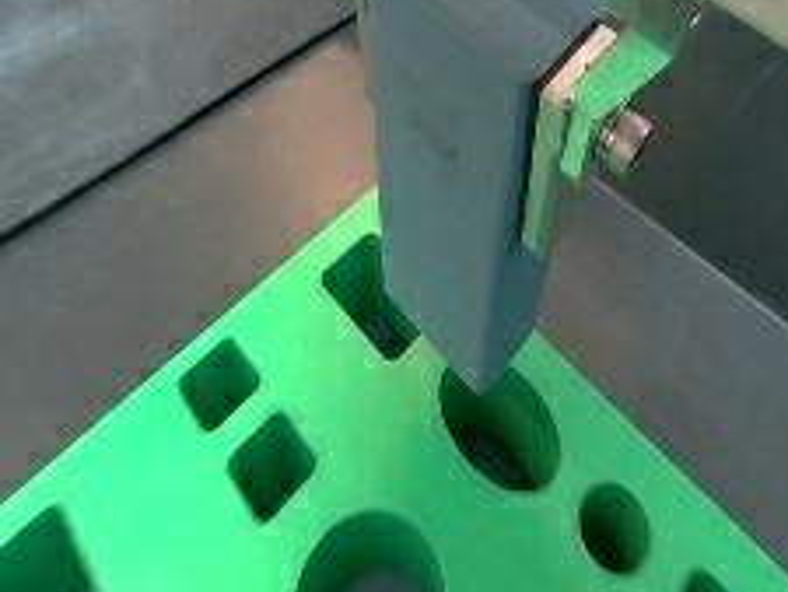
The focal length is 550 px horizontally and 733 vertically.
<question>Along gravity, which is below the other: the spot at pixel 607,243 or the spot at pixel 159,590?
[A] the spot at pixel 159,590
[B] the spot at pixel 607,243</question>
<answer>B</answer>
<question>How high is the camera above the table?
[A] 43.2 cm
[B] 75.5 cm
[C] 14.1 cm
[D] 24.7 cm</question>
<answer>D</answer>
